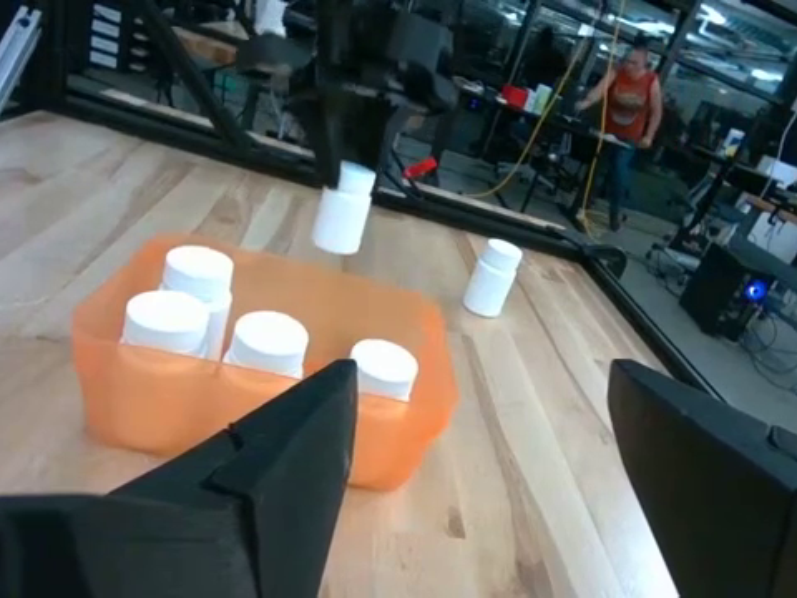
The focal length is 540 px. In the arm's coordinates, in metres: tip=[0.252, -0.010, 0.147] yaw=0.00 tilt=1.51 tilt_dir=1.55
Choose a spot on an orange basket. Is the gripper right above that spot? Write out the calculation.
Orange basket: pixel (161, 397)
Spot straight below the gripper: below the image
Error right in the image: about -0.109 m
Error up in the image: about 0.111 m
Image right, in the arm's axes = (cos(yaw), sin(yaw)) = (cos(0.00), sin(0.00)) = (1.000, 0.000)
Image up, in the arm's axes = (-sin(yaw), cos(yaw)) = (0.000, 1.000)
Move = error right * image right + error up * image up = -0.109 * (1.000, 0.000) + 0.111 * (0.000, 1.000) = (-0.109, 0.111) m
Goal = tip + move = (0.252, -0.010) + (-0.109, 0.111) = (0.143, 0.101) m
Length of the move = sqrt((-0.109)^2 + 0.111^2) = 0.156 m
Lined up (within 0.02 m)? 0.156 >= 0.02, so no
